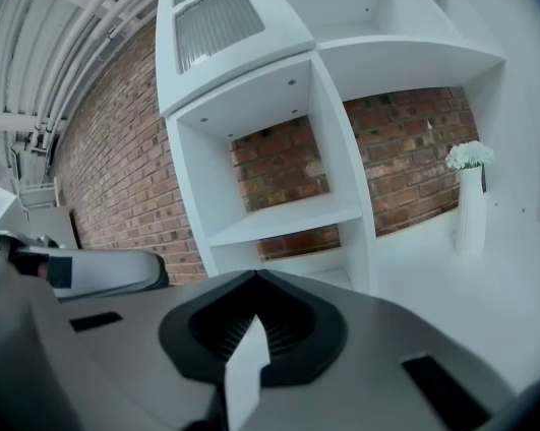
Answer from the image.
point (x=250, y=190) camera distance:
546 mm
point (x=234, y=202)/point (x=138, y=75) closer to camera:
Point (x=234, y=202)
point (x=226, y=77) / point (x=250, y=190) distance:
390 mm
